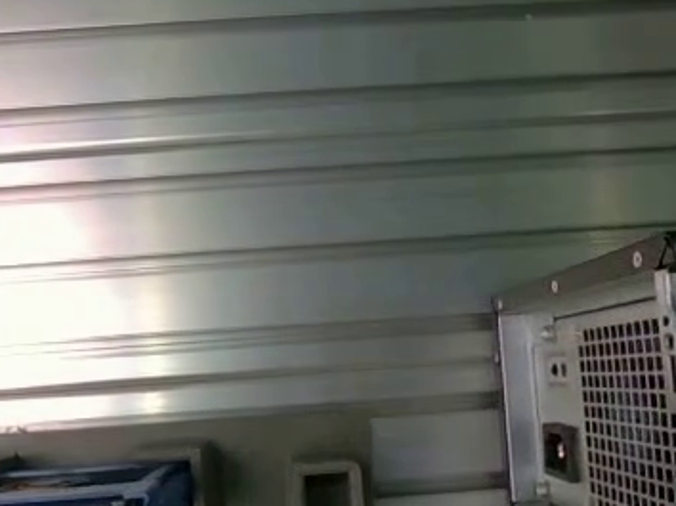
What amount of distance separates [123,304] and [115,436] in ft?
0.21

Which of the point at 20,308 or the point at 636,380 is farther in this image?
the point at 20,308

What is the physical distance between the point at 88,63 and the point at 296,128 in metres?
0.11

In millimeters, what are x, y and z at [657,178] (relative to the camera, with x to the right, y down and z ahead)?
(162, -37, 398)

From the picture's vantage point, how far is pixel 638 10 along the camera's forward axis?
0.41 meters

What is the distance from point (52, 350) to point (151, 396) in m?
0.05

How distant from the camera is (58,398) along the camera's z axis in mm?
355

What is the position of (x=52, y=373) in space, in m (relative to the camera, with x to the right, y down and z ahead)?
(-0.139, 0.058, 0.357)

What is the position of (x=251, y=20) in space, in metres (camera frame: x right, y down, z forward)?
(-0.044, -0.117, 0.395)

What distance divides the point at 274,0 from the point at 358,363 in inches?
7.43

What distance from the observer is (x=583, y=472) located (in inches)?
12.15

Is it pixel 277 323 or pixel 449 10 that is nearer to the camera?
pixel 277 323

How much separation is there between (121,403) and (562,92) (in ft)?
0.89

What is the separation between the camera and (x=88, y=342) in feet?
1.18

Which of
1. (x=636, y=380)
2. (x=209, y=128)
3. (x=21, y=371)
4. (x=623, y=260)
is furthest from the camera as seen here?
(x=209, y=128)

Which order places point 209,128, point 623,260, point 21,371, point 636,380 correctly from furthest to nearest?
point 209,128, point 21,371, point 636,380, point 623,260

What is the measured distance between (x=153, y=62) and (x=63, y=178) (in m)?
0.07

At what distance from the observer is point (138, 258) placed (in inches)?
14.55

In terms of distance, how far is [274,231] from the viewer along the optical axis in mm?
377

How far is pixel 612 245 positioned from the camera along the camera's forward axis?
39.1 cm

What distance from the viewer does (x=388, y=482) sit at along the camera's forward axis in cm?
36.2

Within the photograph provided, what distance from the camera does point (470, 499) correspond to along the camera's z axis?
0.36m

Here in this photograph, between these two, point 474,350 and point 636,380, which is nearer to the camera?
point 636,380
